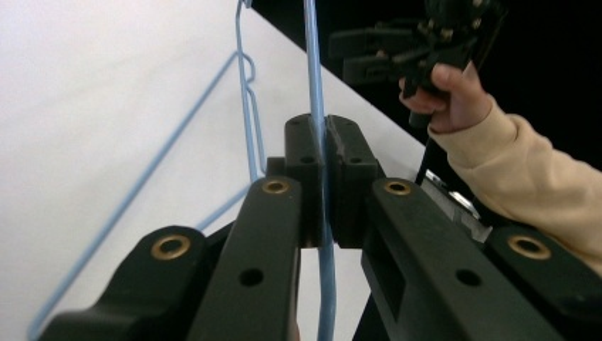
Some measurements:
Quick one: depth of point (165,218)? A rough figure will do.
Somewhere near 26 centimeters.
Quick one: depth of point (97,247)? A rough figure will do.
Somewhere near 23 centimeters.
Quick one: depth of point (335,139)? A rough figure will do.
Somewhere near 10 centimeters.
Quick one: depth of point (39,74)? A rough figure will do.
Somewhere near 29 centimeters.
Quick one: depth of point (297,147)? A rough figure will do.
Somewhere near 10 centimeters.
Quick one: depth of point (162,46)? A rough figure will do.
Somewhere near 39 centimeters.
